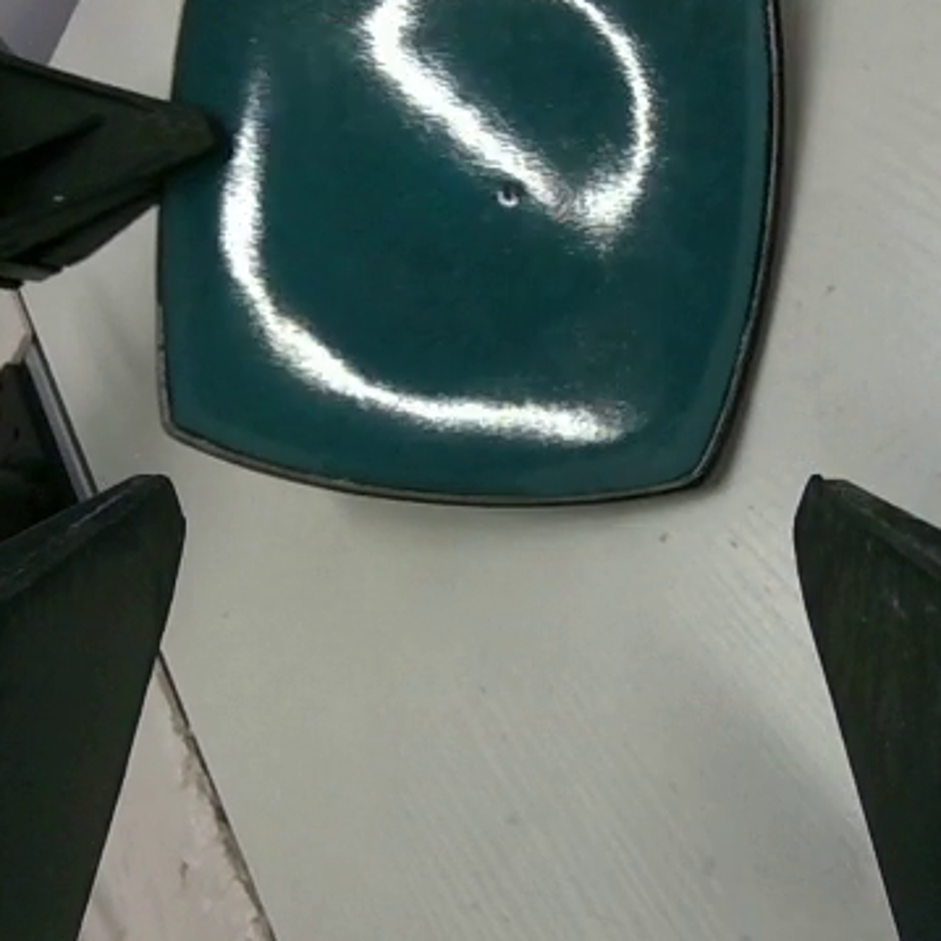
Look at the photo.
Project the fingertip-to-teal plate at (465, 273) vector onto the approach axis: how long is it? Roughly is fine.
12 centimetres.

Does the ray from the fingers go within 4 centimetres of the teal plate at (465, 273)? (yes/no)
No.

